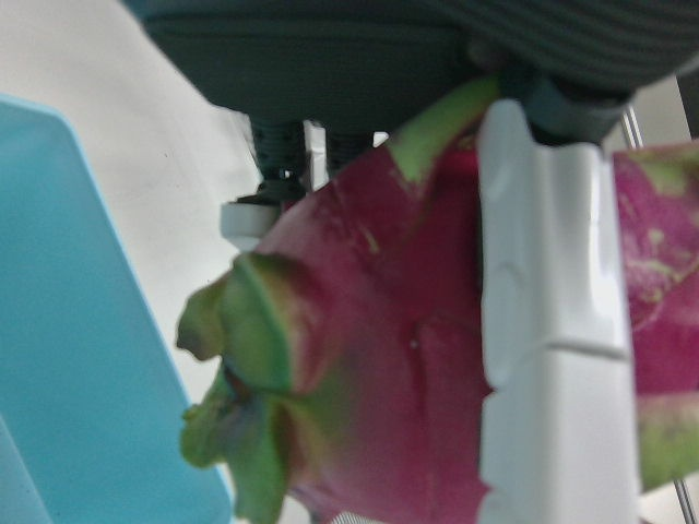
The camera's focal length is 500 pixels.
Query: Between the tray at <66, 328> and the fruit at <382, 328>, what's closest to the camera?
Result: The fruit.
Query: which is nearer, pixel <275, 395> or pixel <585, 246>
Result: Pixel <585, 246>.
Query: What distance separates pixel <492, 119> from the camera (inches)?
Result: About 3.0 inches.
Query: What's the range from the camera to pixel <507, 225> (inches)?
Result: About 2.7 inches.
Query: How far does the camera sit from pixel <484, 209> (inches)?
Result: About 3.0 inches.
Query: What is the distance between the camera and pixel <394, 338> (inches)?
Result: About 3.3 inches.
Query: depth from camera for pixel <617, 98>
Report lengths in inches.
Result: About 2.7 inches.
Query: I need the actual distance from the fruit at <382, 328> to pixel <507, 225>, not the on-screen one. Report lengths in inches.
Result: About 1.1 inches.
